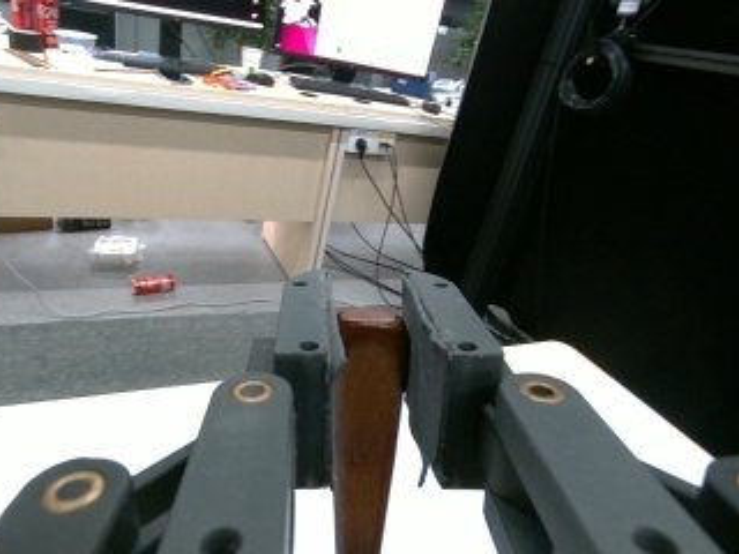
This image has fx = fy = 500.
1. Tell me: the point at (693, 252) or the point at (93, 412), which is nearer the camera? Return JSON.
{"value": "point at (93, 412)"}
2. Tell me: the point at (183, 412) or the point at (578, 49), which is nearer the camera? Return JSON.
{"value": "point at (183, 412)"}
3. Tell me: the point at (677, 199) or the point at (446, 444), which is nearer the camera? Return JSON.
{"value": "point at (446, 444)"}
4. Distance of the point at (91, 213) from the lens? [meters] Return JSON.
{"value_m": 1.44}
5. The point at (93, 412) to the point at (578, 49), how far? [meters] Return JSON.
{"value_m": 1.41}
